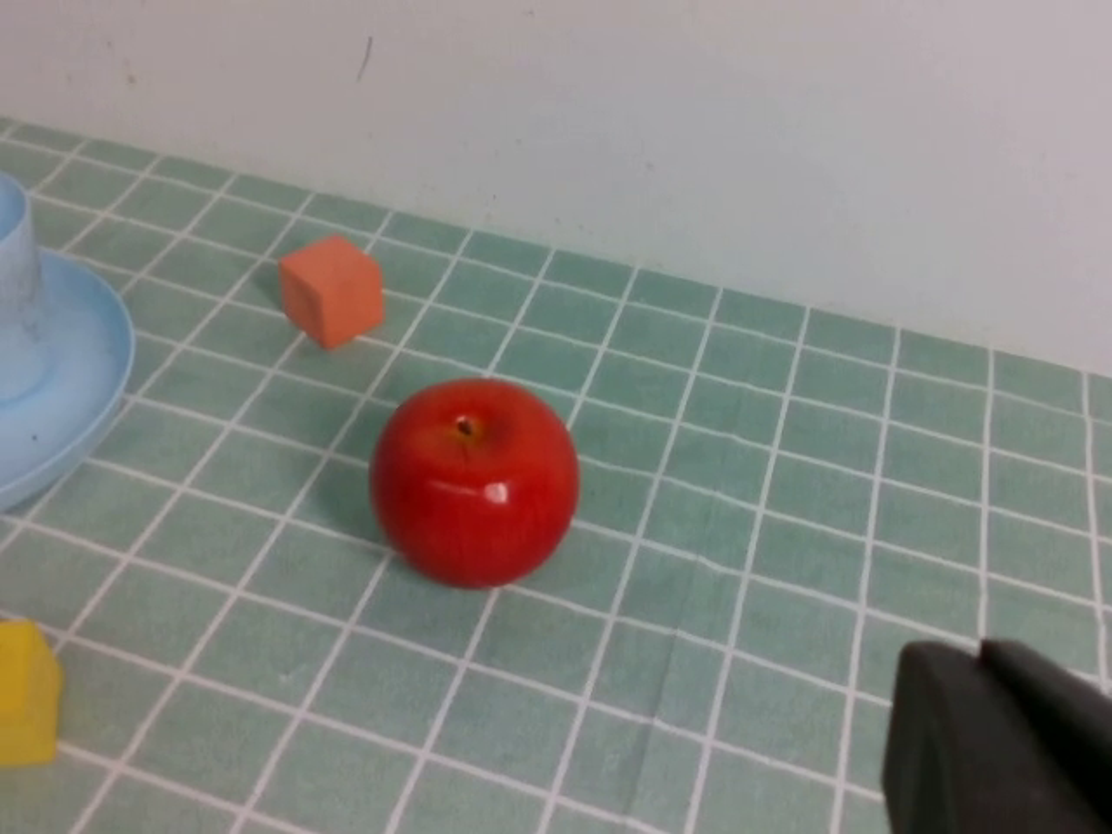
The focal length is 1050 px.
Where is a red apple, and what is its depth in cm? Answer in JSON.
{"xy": [473, 482], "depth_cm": 37.6}
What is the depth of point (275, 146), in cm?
60.9
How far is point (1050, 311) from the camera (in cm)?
54.3
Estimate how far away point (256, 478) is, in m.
0.452
